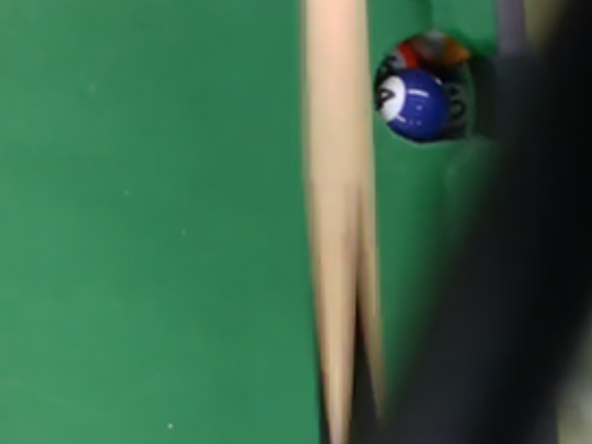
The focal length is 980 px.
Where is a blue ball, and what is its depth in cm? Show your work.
Pixel: (410, 96)
Edge pixels: (413, 70), (413, 139)
Span in the image = 139 - 70 = 69 px
Real span: about 2.2 cm
Depth = focal length * real span / span in the image = 980 * 2.2 / 69 = 31.2 cm
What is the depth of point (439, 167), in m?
0.317
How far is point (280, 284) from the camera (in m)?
0.320
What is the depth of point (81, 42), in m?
0.301
